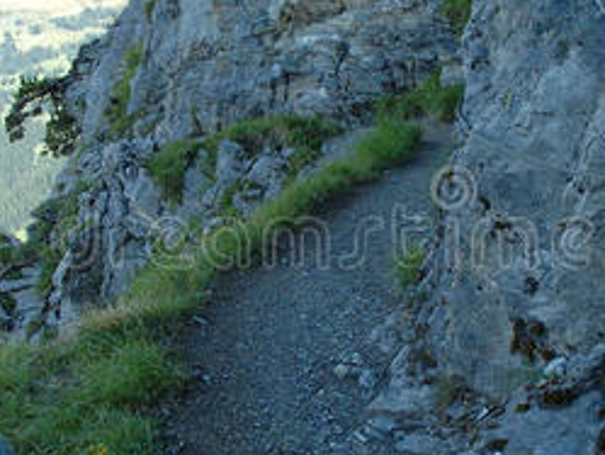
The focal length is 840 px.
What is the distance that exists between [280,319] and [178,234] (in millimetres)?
6058

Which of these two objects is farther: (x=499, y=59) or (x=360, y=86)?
(x=360, y=86)

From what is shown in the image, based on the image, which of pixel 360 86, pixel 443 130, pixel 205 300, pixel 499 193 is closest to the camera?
pixel 499 193

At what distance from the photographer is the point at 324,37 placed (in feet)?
74.5

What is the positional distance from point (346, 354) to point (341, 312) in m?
1.13

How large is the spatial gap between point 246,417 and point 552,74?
445 cm

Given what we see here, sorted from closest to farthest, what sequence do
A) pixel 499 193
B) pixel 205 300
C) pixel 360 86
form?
pixel 499 193
pixel 205 300
pixel 360 86

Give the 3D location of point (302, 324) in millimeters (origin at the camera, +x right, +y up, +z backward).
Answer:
(6, -1200, -10441)

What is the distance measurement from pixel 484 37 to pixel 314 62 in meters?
14.0

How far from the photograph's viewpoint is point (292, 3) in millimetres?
23720

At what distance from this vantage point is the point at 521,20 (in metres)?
8.28

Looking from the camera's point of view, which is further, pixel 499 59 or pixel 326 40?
pixel 326 40

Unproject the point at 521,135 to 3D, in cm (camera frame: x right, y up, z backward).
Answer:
(208, 88, -791)

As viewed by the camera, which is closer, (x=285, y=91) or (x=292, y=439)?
(x=292, y=439)

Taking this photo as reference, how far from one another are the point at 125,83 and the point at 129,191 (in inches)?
541

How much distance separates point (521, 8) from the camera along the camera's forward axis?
8.31 meters

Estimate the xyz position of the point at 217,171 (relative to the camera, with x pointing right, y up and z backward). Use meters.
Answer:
(-1.90, 1.26, -19.01)

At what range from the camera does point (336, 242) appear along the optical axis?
509 inches

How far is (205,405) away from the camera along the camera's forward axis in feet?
28.7

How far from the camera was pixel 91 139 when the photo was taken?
32.5 meters

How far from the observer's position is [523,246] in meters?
7.68

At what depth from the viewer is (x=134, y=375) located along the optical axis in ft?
28.8

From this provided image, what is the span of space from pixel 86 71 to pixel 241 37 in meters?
14.8
